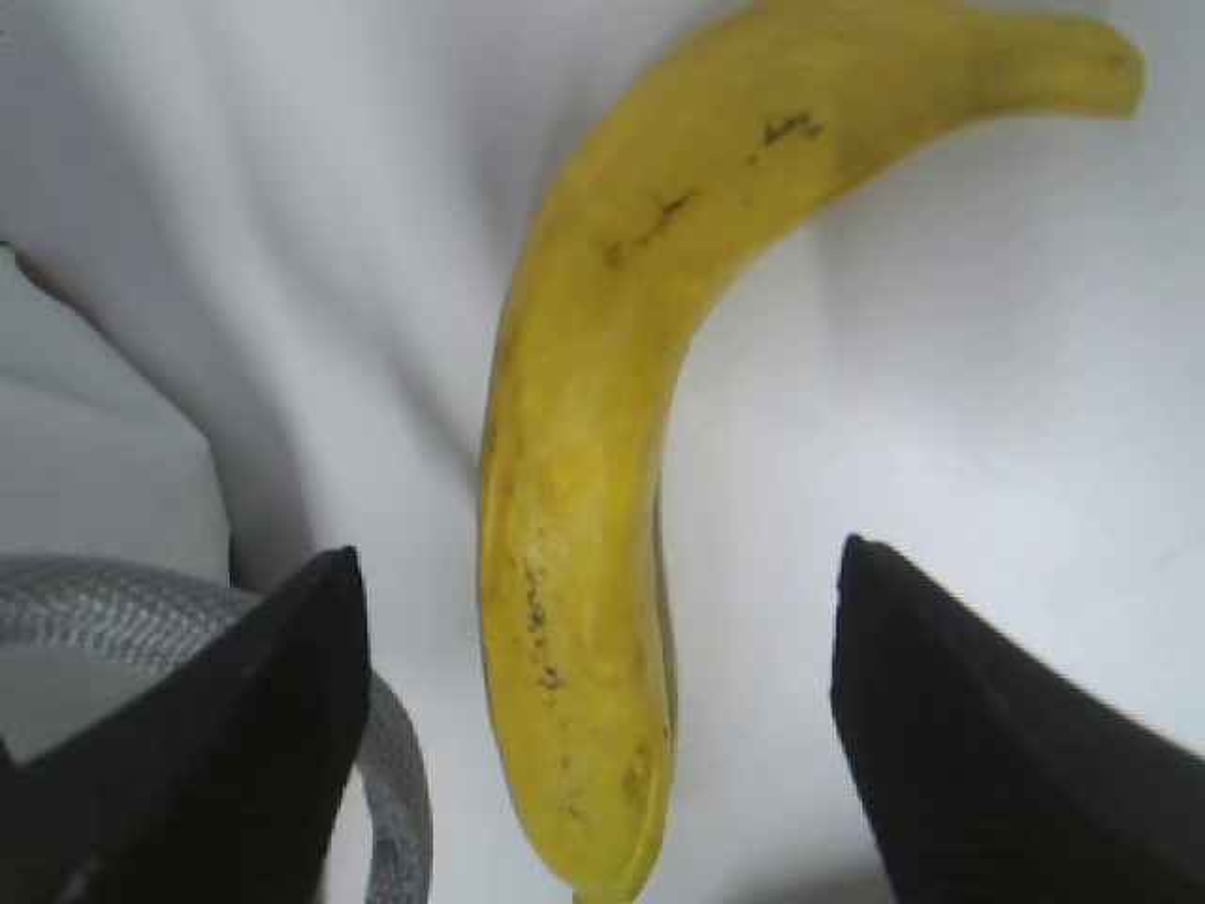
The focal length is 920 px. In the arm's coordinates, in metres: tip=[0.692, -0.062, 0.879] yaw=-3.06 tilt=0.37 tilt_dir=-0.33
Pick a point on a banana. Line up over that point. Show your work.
Banana: at (622, 473)
Where the gripper would land: (714, 444)
Gap right in the image ≈ -0.010 m
Gap up in the image ≈ 0.004 m
Image right, in the arm's axes = (cos(yaw), sin(yaw)) = (cos(-3.06), sin(-3.06)) = (-0.997, -0.082)
Image up, in the arm's axes = (-sin(yaw), cos(yaw)) = (0.082, -0.997)
Move = gap right × image right + gap up × image up = -0.010 × (-0.997, -0.082) + 0.004 × (0.082, -0.997) = (0.010, -0.003) m
Target = tip + move = (0.692, -0.062) + (0.010, -0.003) = (0.702, -0.065) m
Distance to move = √(0.010² + (-0.003)²) = 0.010 m
Lined up already (within 0.02 m)? 0.010 < 0.02, so yes
